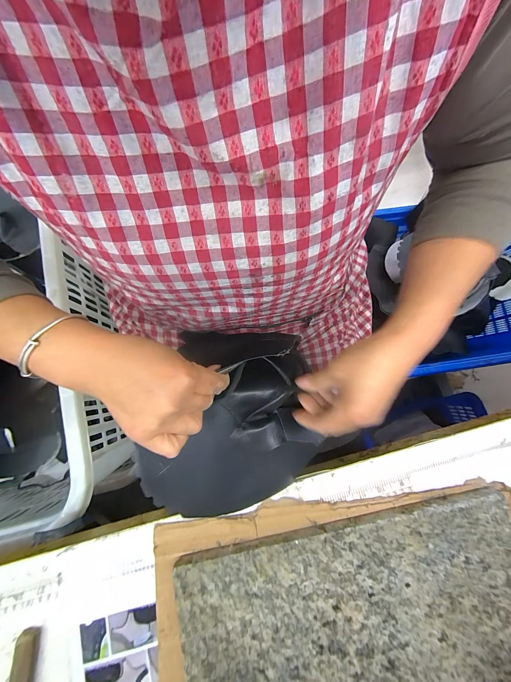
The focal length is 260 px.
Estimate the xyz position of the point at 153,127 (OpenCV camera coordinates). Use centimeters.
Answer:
(-5.5, -11.5, 14.0)

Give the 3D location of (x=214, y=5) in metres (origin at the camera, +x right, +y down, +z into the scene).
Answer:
(-0.016, -0.131, 0.101)

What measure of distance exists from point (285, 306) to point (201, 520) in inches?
11.11

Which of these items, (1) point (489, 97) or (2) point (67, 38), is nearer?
(2) point (67, 38)

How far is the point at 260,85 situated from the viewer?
0.127 meters

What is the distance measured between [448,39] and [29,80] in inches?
8.00

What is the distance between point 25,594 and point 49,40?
0.511 metres

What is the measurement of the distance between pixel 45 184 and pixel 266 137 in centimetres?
13.0

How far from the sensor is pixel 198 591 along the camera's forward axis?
0.944 ft

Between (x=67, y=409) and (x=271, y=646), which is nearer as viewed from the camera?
(x=271, y=646)

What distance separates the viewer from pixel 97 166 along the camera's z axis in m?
0.153

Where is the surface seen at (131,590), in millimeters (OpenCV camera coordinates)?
(-148, 298, 309)

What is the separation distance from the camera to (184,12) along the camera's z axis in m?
0.101

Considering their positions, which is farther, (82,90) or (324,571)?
(324,571)

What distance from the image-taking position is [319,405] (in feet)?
1.037

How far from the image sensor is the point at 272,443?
32.2cm

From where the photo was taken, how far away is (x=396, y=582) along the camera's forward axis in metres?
0.291

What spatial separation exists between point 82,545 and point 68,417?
0.187 meters

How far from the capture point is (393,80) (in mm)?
134

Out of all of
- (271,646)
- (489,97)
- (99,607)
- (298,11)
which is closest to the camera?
(298,11)

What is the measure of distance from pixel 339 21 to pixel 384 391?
0.794 ft

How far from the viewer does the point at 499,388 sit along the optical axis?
116.4cm

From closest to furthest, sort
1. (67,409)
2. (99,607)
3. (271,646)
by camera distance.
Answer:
(271,646) → (99,607) → (67,409)
